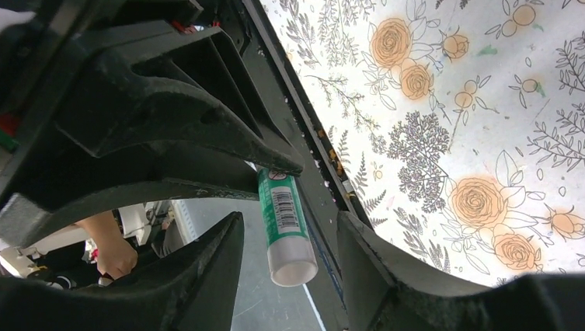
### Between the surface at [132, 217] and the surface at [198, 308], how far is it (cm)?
104.0

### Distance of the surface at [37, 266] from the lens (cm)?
86.6

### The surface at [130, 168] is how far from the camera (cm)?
11.6

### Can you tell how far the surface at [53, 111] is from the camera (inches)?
2.9

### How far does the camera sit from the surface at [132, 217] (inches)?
39.5

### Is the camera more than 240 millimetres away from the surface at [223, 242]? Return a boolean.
false

